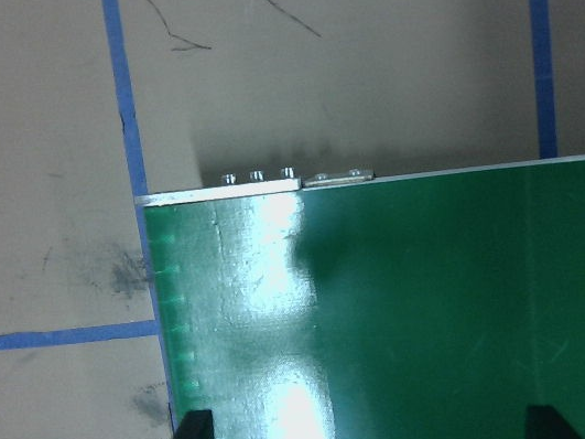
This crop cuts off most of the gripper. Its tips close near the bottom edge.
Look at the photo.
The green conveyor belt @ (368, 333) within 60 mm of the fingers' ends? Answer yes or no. no
